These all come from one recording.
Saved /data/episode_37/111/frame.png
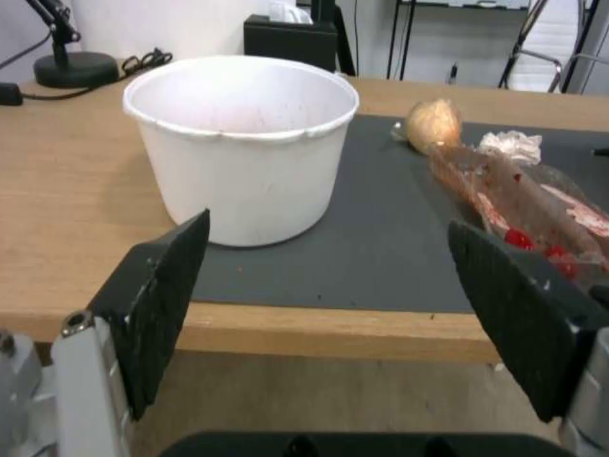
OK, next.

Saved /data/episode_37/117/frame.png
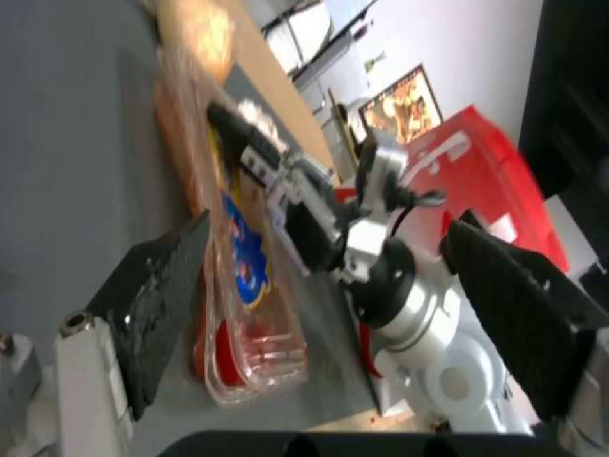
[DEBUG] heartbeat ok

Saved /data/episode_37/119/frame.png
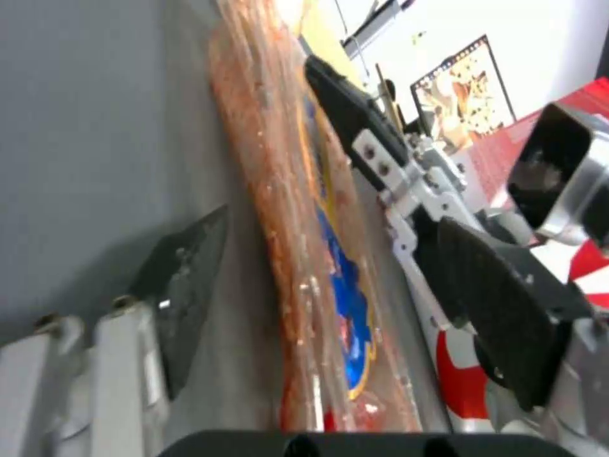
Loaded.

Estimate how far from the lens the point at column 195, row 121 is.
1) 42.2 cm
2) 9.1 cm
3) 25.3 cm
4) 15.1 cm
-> 4
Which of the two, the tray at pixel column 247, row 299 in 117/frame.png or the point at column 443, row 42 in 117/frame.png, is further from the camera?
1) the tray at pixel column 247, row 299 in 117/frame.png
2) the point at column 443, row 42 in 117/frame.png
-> 2
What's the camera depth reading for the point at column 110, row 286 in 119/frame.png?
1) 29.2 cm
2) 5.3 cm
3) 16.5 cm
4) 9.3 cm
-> 4
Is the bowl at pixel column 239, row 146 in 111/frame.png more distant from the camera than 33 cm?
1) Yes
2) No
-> 2
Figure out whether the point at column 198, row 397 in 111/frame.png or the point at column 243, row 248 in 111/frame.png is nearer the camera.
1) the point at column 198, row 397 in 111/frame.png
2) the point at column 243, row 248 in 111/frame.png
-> 2
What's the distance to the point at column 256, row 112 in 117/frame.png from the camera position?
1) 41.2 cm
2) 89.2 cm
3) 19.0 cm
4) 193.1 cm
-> 1
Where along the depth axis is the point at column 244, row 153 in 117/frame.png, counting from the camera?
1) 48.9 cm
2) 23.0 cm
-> 2
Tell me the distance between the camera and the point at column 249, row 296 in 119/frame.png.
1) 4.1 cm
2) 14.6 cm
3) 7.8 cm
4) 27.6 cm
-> 2
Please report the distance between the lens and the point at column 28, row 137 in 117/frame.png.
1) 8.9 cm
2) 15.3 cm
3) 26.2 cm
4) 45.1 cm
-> 2
